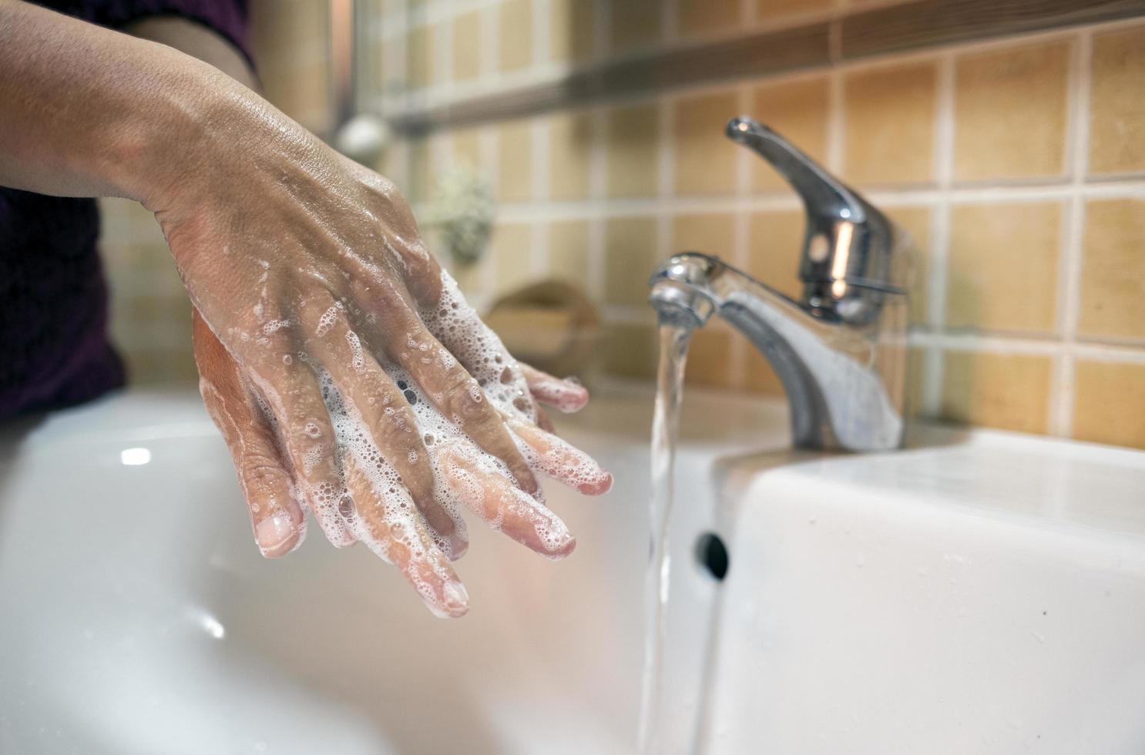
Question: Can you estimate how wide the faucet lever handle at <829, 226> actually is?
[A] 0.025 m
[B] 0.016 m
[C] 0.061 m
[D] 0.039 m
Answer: D

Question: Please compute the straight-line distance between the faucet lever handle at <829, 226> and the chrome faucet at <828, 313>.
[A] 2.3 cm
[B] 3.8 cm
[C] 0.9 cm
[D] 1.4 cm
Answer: B

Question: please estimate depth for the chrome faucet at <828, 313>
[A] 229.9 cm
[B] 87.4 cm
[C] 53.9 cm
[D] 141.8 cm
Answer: C

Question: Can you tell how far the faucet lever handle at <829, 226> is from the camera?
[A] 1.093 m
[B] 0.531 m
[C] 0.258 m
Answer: B

